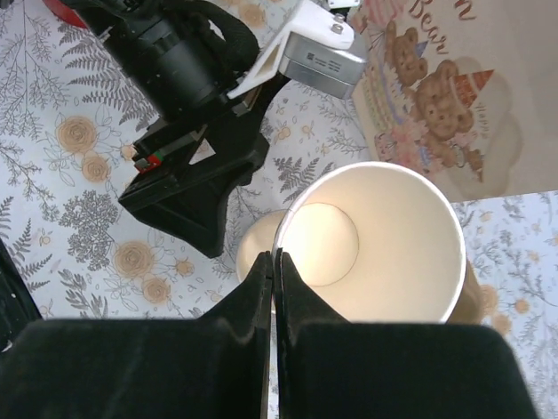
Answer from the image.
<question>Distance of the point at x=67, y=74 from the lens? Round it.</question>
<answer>0.37 m from the camera.</answer>
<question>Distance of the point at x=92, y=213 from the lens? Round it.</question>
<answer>0.37 m from the camera.</answer>
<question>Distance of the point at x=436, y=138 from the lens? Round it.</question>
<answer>0.30 m from the camera.</answer>
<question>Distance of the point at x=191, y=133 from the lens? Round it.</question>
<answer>0.22 m from the camera.</answer>
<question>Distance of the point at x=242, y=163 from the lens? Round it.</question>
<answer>0.18 m from the camera.</answer>
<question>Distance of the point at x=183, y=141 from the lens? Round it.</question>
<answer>0.22 m from the camera.</answer>
